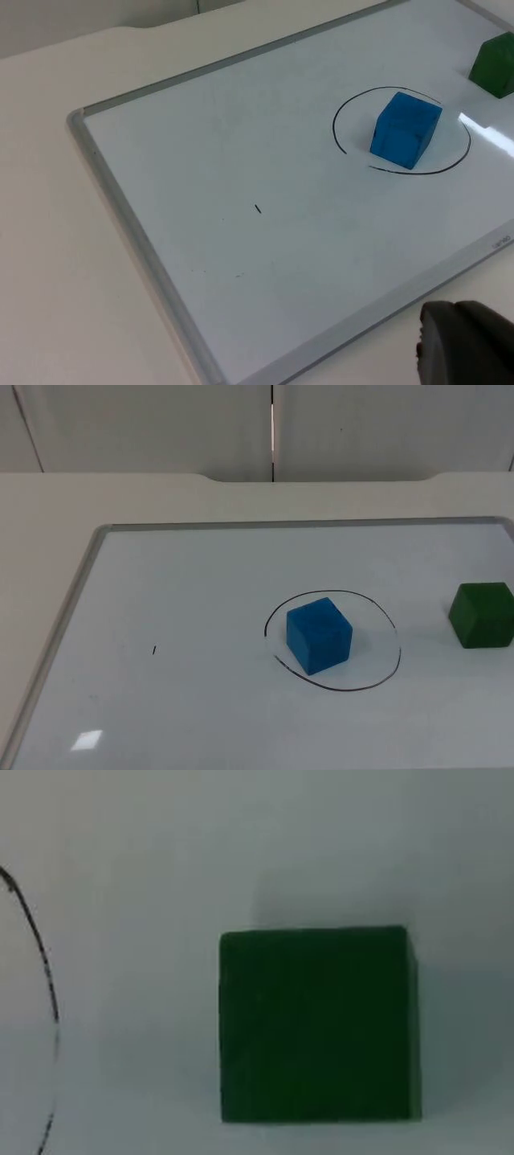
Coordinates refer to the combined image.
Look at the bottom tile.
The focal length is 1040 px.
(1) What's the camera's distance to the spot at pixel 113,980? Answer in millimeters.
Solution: 329 mm
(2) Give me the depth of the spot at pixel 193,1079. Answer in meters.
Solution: 0.317 m
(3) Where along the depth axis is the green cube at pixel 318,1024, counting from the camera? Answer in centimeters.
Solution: 25.8 cm
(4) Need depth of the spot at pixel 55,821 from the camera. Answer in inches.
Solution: 13.6 in
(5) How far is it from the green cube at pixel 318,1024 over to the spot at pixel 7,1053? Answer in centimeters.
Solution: 12.0 cm
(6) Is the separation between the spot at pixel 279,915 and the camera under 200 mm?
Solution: no
